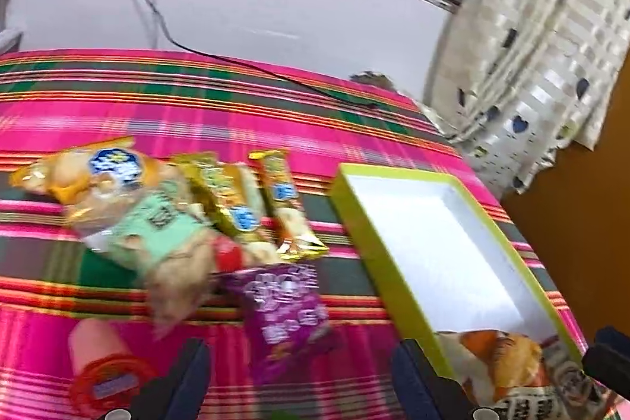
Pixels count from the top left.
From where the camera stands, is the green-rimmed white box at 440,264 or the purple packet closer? the purple packet
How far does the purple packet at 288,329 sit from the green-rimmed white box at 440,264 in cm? 17.9 cm
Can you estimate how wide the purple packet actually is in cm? 4.6 cm
